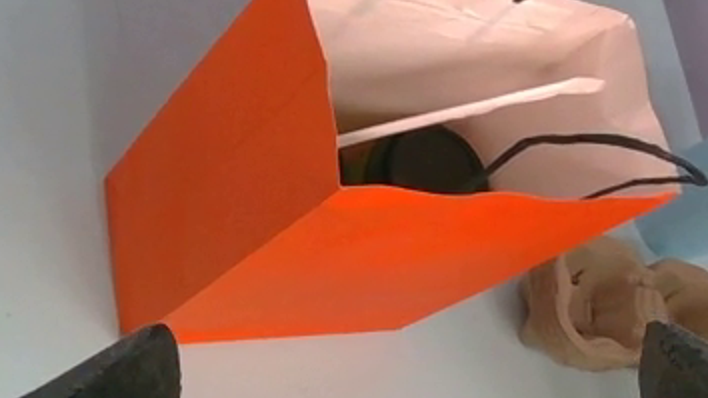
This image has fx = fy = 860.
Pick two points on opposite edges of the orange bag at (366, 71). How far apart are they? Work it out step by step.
Physical size ≈ 26.0 cm
Opposite edges: (143, 132), (600, 8)
Size in the image = √((600 - 143)² + (132 - 8)²) = 474 px
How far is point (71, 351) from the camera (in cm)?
50.2
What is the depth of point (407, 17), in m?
0.431
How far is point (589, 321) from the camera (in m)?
0.722
